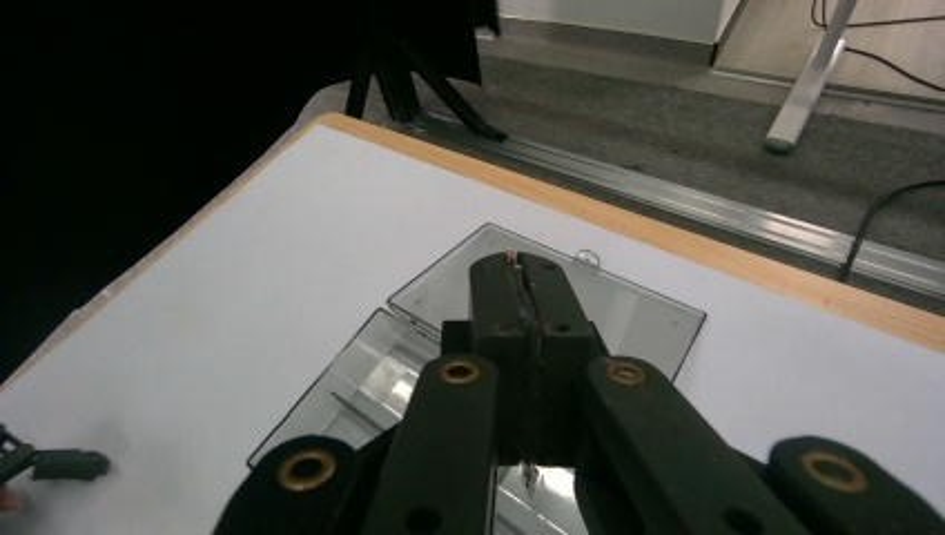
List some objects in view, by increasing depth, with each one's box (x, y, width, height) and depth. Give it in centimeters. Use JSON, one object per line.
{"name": "clear plastic box", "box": [250, 225, 457, 310], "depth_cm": 34.2}
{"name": "white metal table leg", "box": [764, 0, 92, 154], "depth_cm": 121.6}
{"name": "black tripod stand", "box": [345, 2, 161, 138], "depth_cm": 140.6}

